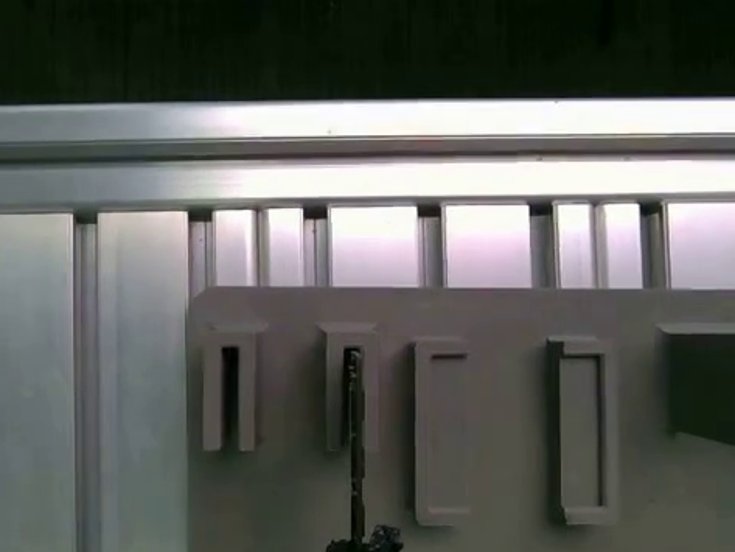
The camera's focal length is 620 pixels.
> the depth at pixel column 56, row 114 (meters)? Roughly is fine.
~0.20 meters
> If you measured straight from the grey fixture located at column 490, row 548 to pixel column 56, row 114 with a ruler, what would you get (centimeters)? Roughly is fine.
~21 centimeters
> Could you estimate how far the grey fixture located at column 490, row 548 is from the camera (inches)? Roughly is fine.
~8 inches
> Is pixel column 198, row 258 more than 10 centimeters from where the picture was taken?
yes
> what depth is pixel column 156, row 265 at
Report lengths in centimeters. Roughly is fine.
~20 centimeters
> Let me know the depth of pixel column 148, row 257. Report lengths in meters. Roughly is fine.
~0.20 meters
